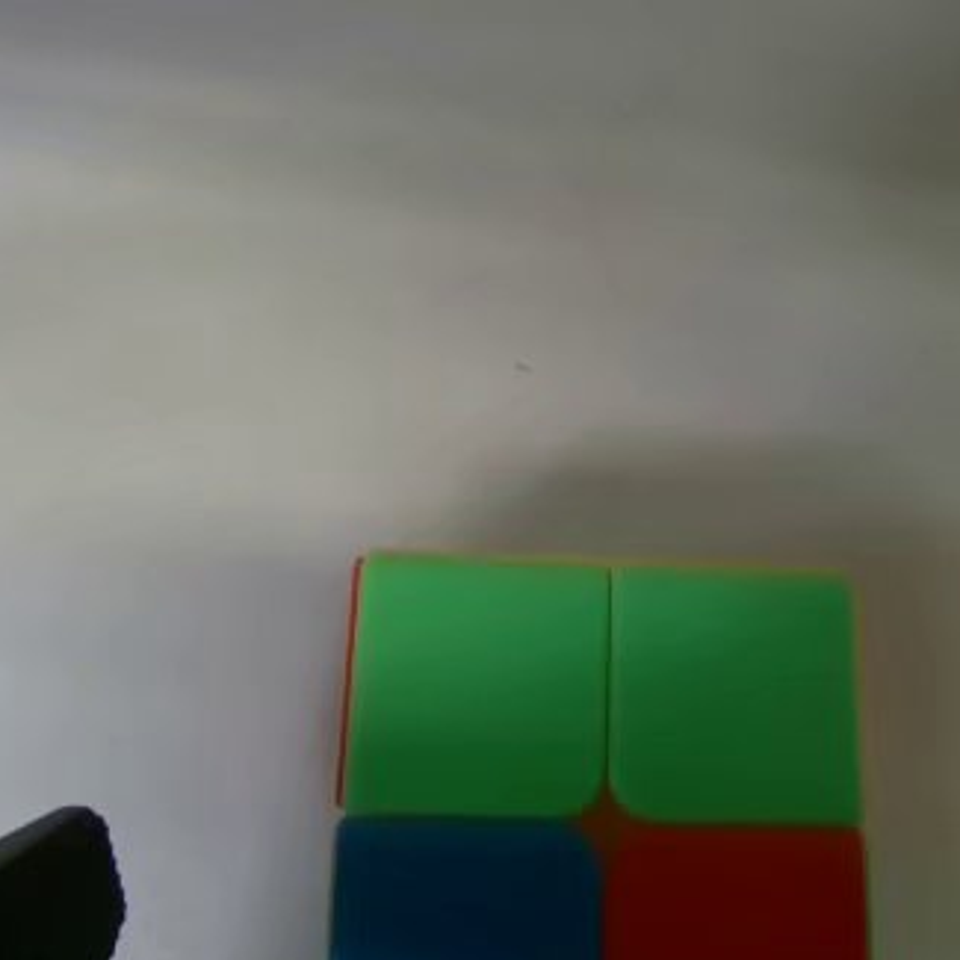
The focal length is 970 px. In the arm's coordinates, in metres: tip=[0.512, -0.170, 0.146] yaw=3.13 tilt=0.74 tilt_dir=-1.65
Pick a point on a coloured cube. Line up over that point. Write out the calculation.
Coloured cube: pixel (589, 710)
Going straight down, the gripper lands at: (580, 838)
Error right in the image ≈ 0.000 m
Error up in the image ≈ 0.013 m
Image right, in the arm's axes = (cos(yaw), sin(yaw)) = (cos(3.13), sin(3.13)) = (-1.000, 0.012)
Image up, in the arm's axes = (-sin(yaw), cos(yaw)) = (-0.012, -1.000)
Move = error right × image right + error up × image up = 0.000 × (-1.000, 0.012) + 0.013 × (-0.012, -1.000) = (0.000, -0.013) m
Goal = tip + move = (0.512, -0.170) + (0.000, -0.013) = (0.512, -0.183) m
Distance to move = √(0.000² + (-0.013)²) = 0.013 m
Lined up before moving (within 0.02 m)? 0.013 < 0.02, so yes
